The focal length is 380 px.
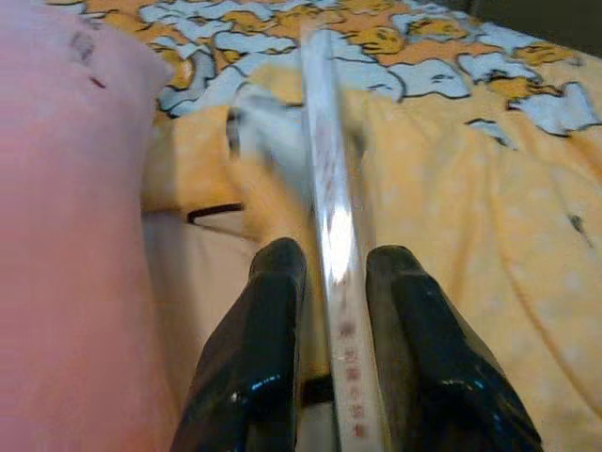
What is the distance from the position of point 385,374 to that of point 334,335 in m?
0.016

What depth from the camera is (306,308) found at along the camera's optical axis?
99mm

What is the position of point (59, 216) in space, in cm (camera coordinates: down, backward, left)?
(-0.6, -14.6, 9.6)

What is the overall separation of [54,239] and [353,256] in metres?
0.112

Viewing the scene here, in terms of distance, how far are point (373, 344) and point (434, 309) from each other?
0.027 m

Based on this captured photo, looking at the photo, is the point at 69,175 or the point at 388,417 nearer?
the point at 388,417

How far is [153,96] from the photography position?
0.890 feet

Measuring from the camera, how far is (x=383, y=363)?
3.28 inches

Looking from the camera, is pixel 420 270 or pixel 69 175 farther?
pixel 69 175

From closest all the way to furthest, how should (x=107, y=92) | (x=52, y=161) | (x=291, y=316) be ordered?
(x=291, y=316), (x=52, y=161), (x=107, y=92)

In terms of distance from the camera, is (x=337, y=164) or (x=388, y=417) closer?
(x=388, y=417)

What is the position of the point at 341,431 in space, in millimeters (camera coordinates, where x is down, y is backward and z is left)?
(48, -89, -9)

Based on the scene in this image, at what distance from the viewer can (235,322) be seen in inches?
2.73

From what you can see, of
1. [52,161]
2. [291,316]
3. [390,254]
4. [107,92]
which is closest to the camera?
[291,316]

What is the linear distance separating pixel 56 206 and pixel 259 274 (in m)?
0.111

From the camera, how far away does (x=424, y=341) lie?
64 mm

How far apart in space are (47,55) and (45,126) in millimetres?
70

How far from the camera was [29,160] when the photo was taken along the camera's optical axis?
15.0 cm

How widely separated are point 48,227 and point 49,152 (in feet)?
0.128

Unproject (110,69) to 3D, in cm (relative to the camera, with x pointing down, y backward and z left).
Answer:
(-10.1, -23.4, 12.2)

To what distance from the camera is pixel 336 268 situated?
103mm

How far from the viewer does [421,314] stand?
0.069 meters

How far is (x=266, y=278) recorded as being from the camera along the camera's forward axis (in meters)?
0.079
